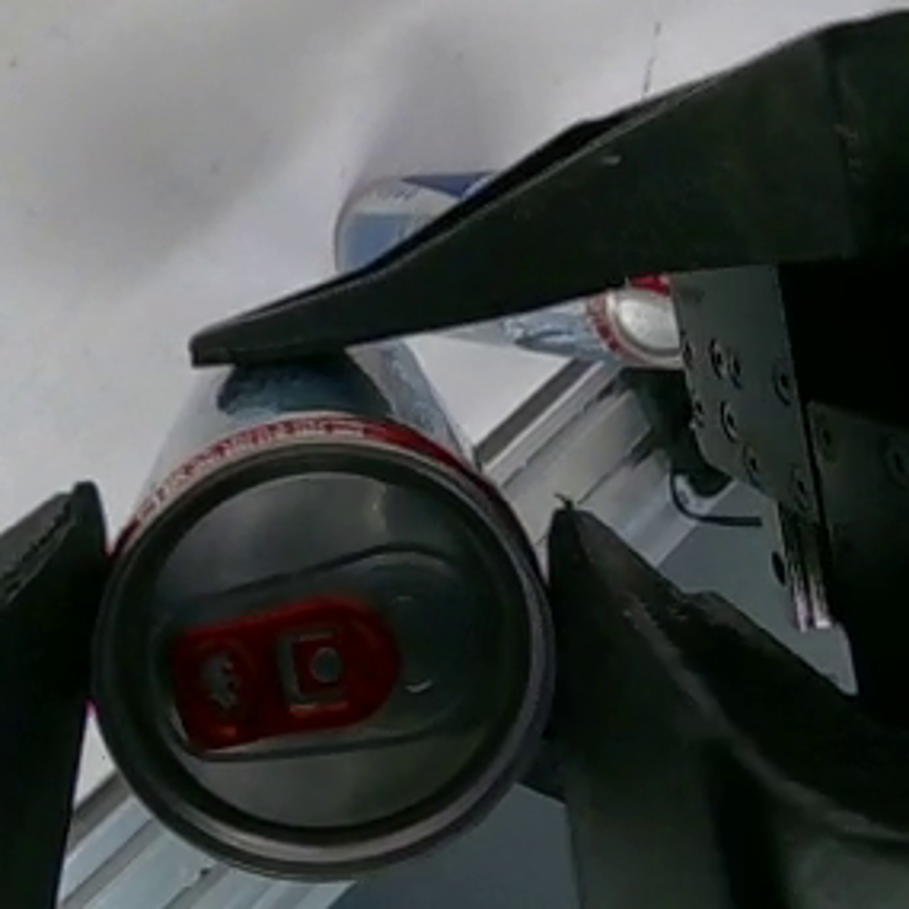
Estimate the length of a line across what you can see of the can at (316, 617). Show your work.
True size ≈ 4.7 cm
Edges: (96, 652), (540, 583)
Size in the image = sqrt((540 - 96)^2 + (652 - 583)^2) = 449 px
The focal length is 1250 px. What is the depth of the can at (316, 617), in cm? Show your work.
Depth = focal length * true size / size in the image = 1250 * 4.7 / 449 = 13.1 cm
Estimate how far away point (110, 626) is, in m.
0.131
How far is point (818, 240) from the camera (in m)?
0.117
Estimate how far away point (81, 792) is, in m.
0.393
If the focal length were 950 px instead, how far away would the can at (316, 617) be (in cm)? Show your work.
Depth = focal length * true size / size in the image = 950 * 4.7 / 449 = 9.9 cm
